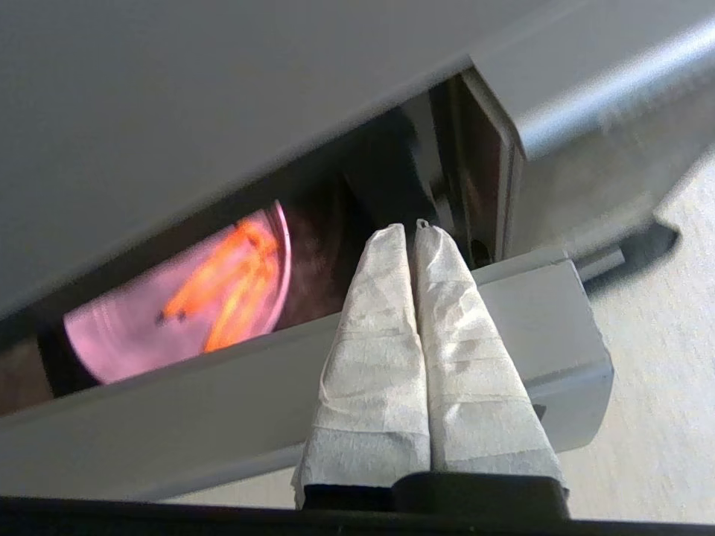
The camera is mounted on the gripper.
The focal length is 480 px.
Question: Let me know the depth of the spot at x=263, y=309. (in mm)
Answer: About 366 mm from the camera.

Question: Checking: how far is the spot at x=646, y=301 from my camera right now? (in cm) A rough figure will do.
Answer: The spot at x=646, y=301 sits about 34 cm away.

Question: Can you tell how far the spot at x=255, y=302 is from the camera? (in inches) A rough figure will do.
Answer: I'd say 14 in.

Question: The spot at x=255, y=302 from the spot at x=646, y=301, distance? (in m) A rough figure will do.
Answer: About 0.29 m, straight-line.

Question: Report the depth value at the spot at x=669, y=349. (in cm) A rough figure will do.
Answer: 33 cm, roughly.

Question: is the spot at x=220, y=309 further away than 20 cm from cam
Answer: Yep

